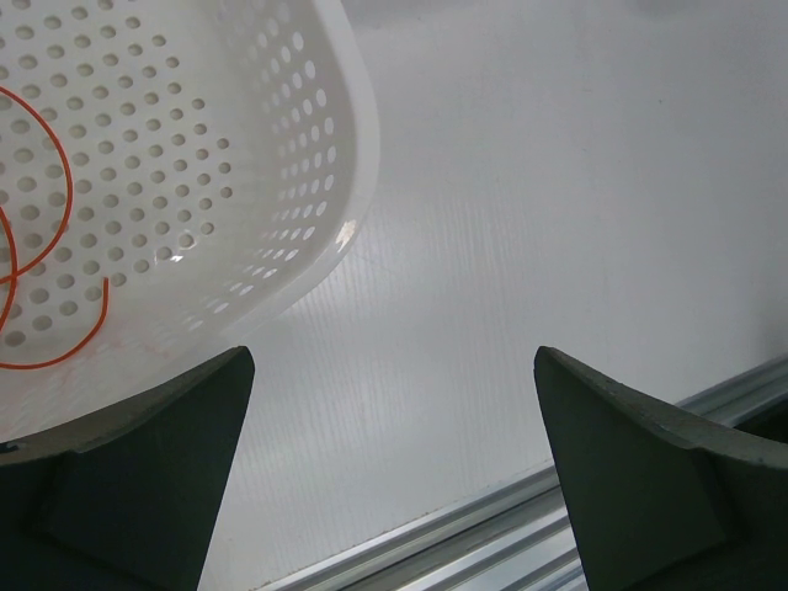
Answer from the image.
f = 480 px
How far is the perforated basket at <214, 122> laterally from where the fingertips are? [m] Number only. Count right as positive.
-0.090
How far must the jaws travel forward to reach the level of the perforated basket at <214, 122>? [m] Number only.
0.142
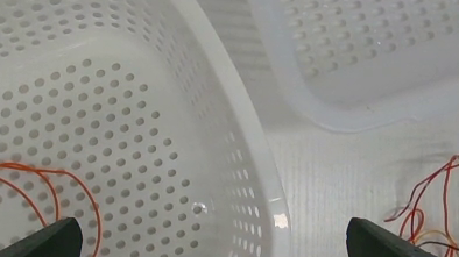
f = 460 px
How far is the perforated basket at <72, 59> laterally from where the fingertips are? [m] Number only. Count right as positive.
-0.101
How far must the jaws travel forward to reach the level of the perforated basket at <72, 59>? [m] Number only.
0.187
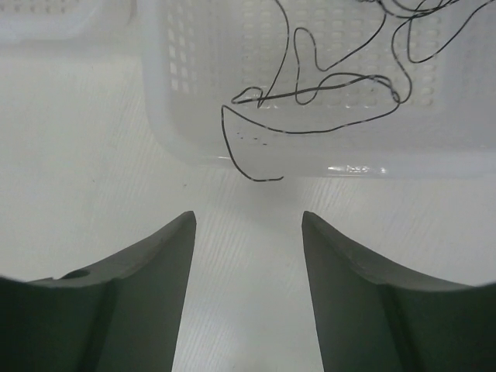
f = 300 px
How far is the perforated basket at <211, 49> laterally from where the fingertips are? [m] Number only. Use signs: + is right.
-0.034
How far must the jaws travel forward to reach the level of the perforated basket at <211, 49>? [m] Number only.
0.201
